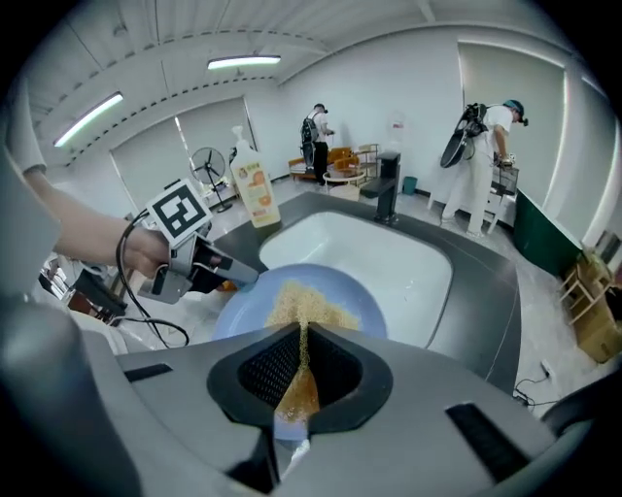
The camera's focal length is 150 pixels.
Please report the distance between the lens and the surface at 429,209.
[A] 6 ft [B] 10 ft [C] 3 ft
A
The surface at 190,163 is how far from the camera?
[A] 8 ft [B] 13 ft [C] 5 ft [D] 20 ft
A
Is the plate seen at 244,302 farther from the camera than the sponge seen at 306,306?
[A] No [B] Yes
B
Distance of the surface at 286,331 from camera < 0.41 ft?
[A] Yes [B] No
A
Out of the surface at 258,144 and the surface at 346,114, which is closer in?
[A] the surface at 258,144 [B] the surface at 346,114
B
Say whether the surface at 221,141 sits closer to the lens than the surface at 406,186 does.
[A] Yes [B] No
B
